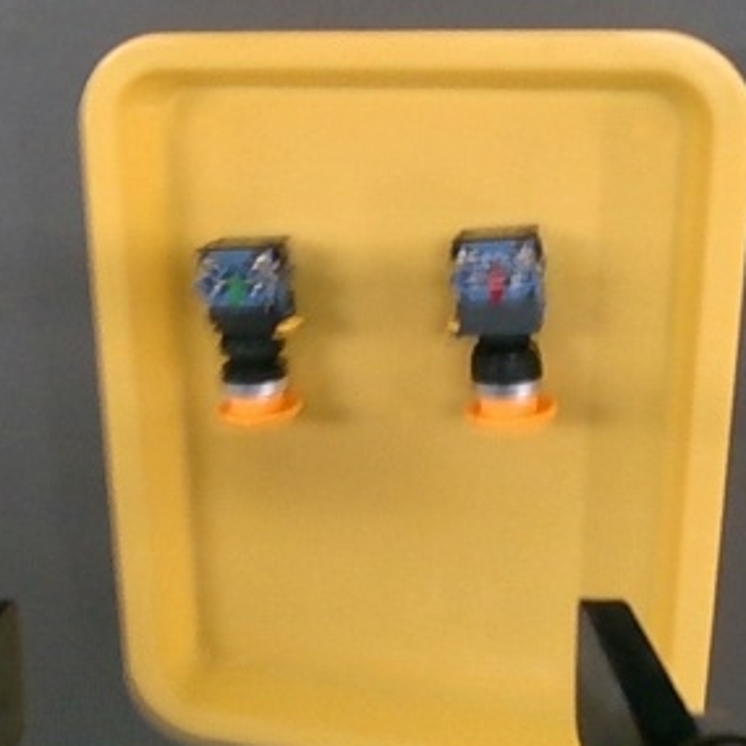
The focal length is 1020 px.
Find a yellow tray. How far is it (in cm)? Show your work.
Pixel: (352, 582)
Edge pixels: (106, 417), (728, 417)
Size in the image = 728 - 106 = 622 px
Physical size ≈ 26.7 cm
Depth = focal length · physical size / size in the image = 1020 · 26.7 / 622 = 43.8 cm
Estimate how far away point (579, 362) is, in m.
0.429
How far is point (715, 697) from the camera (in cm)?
45.3
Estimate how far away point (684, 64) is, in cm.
36.5
